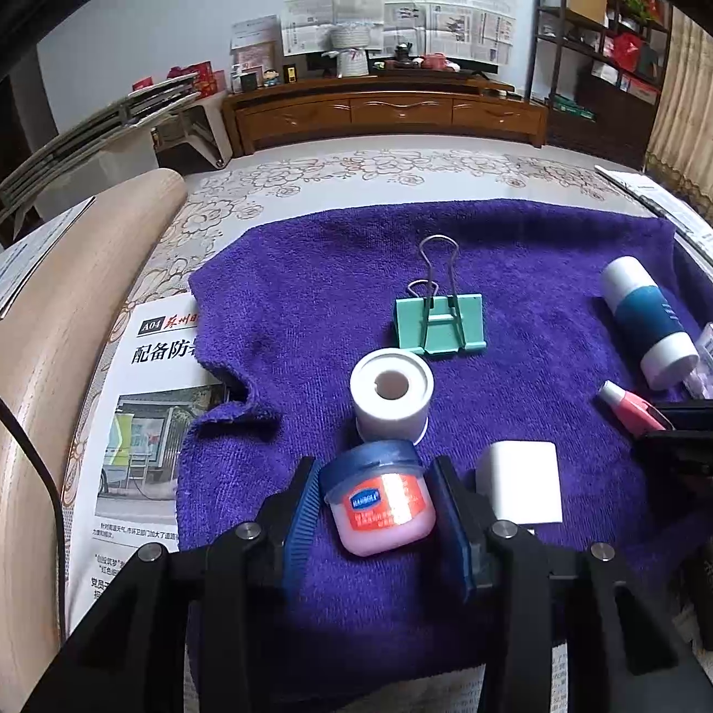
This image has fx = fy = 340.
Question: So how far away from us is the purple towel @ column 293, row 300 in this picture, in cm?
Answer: I'd say 16.9 centimeters.

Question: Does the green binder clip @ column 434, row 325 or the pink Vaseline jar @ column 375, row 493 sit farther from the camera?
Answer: The green binder clip is farther.

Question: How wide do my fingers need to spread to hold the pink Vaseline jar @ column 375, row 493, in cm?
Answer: Around 3.2 centimeters across.

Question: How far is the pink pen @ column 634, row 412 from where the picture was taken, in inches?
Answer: Roughly 4.8 inches from the viewpoint.

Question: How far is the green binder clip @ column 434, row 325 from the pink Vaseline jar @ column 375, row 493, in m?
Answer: 0.082 meters or so.

